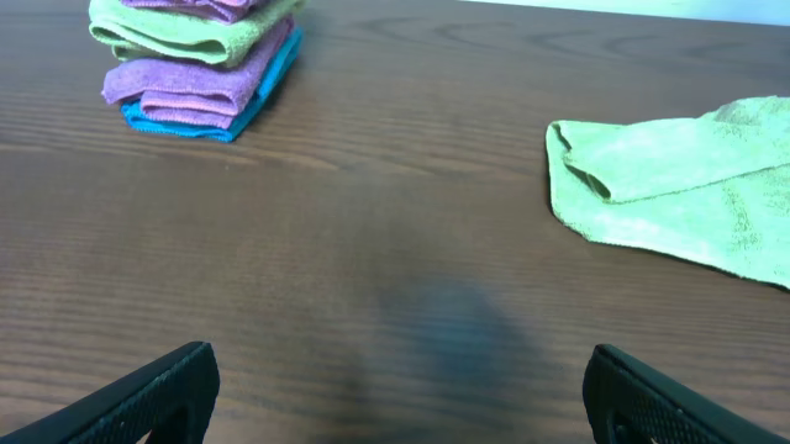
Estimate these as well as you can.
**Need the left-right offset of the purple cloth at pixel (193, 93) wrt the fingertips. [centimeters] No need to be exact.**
Left 15 cm.

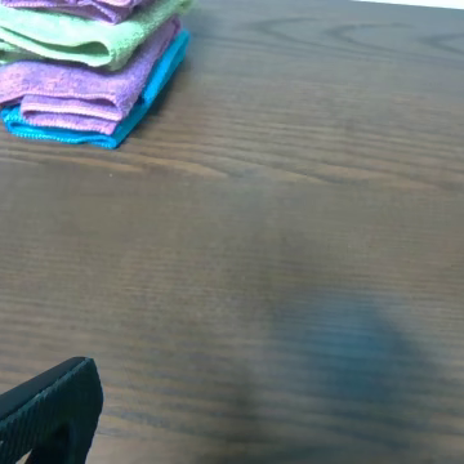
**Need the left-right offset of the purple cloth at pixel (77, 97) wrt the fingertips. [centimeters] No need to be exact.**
Left 15 cm.

